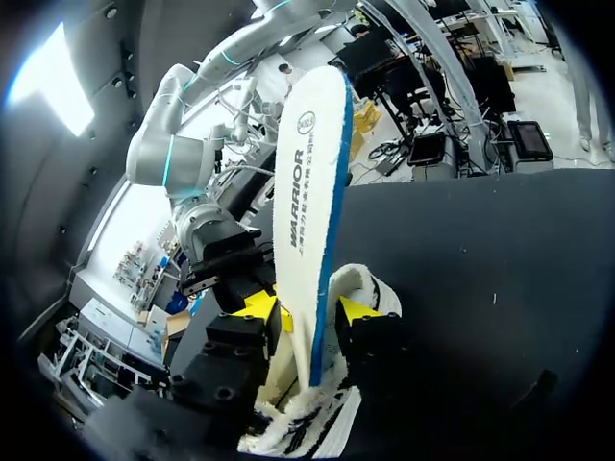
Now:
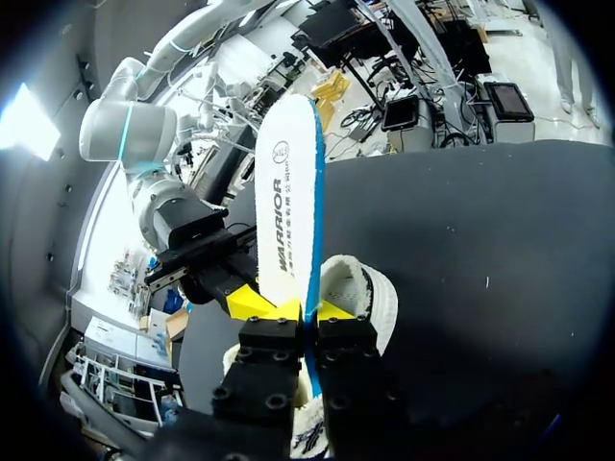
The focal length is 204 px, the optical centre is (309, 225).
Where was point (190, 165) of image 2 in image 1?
[218, 175]
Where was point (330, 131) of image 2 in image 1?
[357, 161]
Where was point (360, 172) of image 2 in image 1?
[383, 195]
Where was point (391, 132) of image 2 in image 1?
[416, 167]
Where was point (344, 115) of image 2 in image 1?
[373, 147]
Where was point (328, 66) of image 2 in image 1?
[361, 97]
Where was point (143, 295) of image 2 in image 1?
[148, 291]
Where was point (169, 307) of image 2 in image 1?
[172, 308]
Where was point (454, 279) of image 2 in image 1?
[462, 297]
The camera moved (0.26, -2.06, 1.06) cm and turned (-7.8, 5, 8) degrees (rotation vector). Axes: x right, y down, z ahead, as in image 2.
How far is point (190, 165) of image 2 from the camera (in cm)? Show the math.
In image 1: (218, 175)
Lens distortion: too large to triangulate
Depth by eye ≈ 120.4 cm
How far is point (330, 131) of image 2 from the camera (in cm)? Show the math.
In image 1: (357, 161)
Lens distortion: too large to triangulate
Depth by eye ≈ 197.2 cm
